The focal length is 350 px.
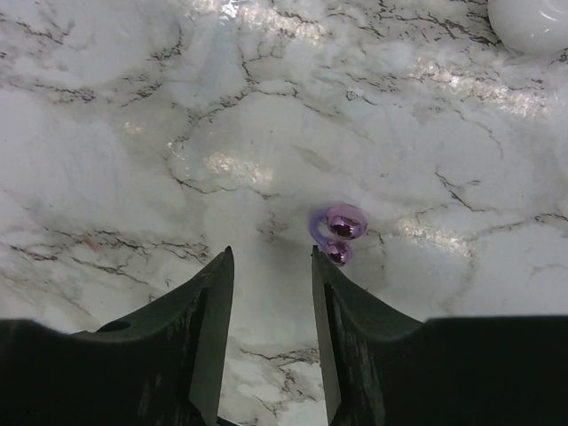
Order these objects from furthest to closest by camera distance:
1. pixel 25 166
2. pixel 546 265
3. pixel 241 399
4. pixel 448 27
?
pixel 241 399
pixel 25 166
pixel 546 265
pixel 448 27

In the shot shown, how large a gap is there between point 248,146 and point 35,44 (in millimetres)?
112

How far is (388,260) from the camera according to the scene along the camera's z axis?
17.2 cm

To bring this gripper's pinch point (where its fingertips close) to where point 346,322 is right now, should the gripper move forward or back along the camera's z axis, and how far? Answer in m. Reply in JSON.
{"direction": "back", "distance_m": 0.073}

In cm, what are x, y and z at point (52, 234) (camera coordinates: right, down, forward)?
(-13.5, 1.1, 19.9)

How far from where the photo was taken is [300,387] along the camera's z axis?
209 mm

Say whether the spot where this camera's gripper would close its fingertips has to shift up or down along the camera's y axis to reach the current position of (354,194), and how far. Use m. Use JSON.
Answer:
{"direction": "up", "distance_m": 0.029}

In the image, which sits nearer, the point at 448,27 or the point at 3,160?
the point at 448,27

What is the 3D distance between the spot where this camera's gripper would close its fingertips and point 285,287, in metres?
0.04

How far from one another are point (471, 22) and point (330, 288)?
11.7 cm

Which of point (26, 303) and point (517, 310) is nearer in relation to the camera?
point (517, 310)

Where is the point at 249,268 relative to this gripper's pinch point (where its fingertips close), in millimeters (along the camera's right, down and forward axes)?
(-13, 9, 37)

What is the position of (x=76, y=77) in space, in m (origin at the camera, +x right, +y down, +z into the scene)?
(-0.100, -0.066, 0.165)

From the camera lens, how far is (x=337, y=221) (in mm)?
163

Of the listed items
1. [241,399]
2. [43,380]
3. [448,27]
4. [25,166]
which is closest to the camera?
[43,380]

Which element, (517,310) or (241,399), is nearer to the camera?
(517,310)

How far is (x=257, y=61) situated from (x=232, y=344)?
0.15 meters

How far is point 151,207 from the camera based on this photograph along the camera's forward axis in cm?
18.3

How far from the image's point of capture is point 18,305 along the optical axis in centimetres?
22.3

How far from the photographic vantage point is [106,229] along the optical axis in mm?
192

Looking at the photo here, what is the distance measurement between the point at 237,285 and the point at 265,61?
4.48 inches

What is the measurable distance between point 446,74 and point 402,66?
0.02m

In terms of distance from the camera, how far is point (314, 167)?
0.532 feet

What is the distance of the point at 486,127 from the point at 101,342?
0.16 metres

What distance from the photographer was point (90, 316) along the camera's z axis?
21.6cm

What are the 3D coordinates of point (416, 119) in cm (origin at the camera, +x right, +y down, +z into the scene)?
(5.6, -4.1, 14.8)

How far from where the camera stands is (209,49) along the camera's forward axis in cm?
15.1
